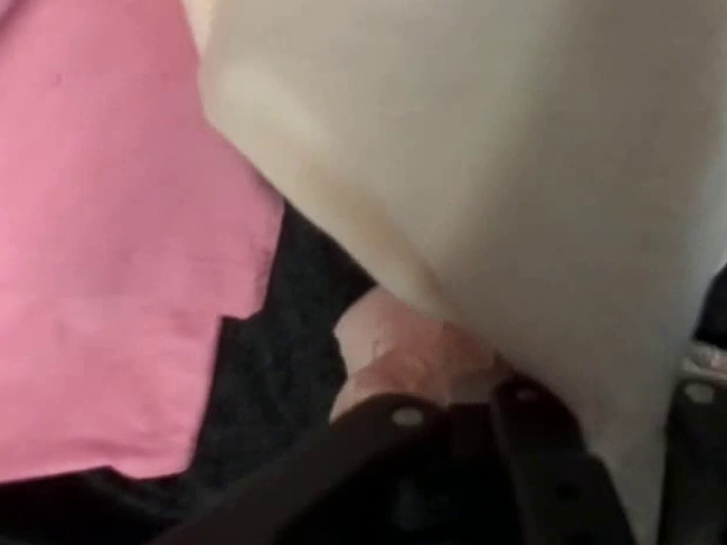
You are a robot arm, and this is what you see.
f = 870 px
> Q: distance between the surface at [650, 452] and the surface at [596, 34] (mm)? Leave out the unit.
63
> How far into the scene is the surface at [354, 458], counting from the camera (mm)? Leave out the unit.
111
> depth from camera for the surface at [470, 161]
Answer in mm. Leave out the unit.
130
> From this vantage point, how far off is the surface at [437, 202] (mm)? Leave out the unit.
132
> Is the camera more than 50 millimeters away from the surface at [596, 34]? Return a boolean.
True
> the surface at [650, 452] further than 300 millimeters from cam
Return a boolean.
False
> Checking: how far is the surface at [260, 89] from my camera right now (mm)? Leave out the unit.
138
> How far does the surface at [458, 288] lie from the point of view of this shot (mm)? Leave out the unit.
132
